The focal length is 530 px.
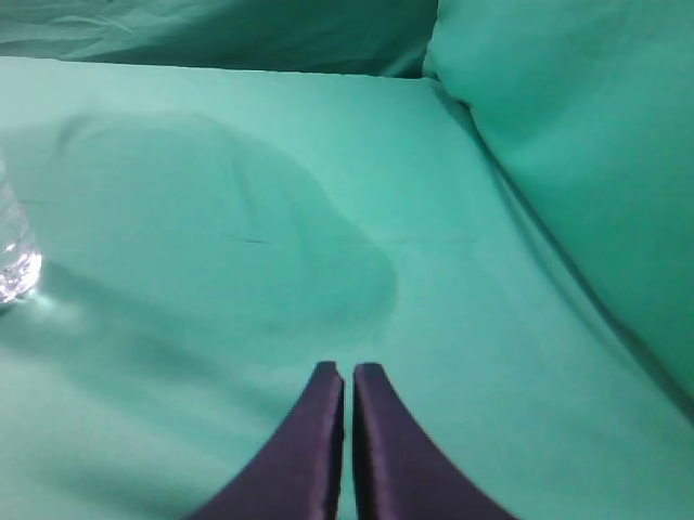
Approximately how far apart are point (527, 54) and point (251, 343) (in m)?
0.311

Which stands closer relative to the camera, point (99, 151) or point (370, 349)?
point (370, 349)

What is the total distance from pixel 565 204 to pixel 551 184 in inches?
0.90

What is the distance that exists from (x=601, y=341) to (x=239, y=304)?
22.6 cm

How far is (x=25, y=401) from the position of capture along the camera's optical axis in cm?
26.9

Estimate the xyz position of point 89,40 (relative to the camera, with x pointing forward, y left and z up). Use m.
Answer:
(0.657, 0.318, 0.247)

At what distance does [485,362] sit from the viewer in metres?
0.312

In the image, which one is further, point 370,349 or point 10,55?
point 10,55

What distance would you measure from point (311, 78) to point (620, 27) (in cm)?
38.8

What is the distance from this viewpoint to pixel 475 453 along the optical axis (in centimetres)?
26.6

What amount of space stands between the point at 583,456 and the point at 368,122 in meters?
0.379

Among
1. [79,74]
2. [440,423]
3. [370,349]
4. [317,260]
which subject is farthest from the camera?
[79,74]

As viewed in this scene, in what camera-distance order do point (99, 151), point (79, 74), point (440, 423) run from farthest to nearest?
1. point (79, 74)
2. point (99, 151)
3. point (440, 423)

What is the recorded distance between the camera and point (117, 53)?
0.662 m

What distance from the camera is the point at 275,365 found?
0.297 m

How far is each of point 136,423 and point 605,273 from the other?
0.290 meters

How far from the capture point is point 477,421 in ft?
0.920

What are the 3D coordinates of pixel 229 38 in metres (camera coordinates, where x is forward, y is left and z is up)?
(0.663, 0.148, 0.252)

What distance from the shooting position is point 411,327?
1.079 ft

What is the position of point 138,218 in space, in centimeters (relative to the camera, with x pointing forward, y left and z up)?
(39.7, 15.6, 1.8)

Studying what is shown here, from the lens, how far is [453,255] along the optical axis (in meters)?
0.389

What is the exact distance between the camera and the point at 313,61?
689 mm
